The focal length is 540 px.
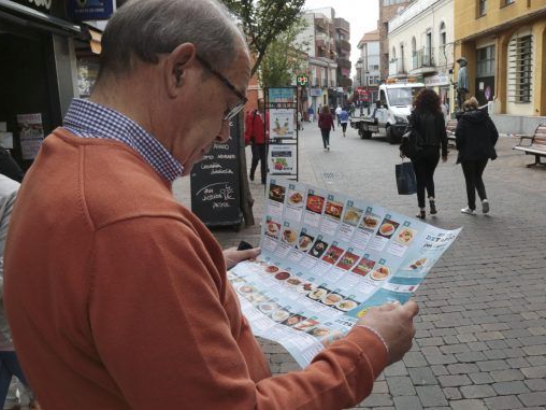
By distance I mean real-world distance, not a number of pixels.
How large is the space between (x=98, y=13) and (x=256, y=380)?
7.54m

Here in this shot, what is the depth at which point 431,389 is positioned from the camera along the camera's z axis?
3.47m

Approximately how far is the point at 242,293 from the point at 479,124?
7.56 metres

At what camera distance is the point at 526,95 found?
24.0m

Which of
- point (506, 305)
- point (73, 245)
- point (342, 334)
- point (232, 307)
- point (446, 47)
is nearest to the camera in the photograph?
point (73, 245)

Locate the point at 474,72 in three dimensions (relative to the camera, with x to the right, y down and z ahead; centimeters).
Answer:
(1106, -725, 2938)

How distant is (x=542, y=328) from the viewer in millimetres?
4235

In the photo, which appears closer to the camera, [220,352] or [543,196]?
[220,352]

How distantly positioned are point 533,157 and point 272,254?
49.7 ft

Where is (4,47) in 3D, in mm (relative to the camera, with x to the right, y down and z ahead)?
(-3572, -2092, 7352)

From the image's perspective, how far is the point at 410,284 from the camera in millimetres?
1418

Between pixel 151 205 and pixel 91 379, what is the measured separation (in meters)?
0.34

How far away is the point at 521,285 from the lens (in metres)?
5.20

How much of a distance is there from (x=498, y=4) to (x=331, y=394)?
1089 inches

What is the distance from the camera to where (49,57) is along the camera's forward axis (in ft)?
24.6

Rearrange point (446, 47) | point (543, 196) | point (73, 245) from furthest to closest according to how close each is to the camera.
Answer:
point (446, 47) → point (543, 196) → point (73, 245)

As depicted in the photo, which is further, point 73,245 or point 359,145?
point 359,145

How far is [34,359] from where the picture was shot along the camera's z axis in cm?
106

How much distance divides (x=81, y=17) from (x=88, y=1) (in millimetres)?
257

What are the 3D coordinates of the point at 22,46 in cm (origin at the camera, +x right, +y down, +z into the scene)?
(-338, -213, 742)

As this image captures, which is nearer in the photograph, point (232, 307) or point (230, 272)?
point (232, 307)

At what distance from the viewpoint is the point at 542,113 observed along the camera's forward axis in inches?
874

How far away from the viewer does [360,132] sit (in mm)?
27427
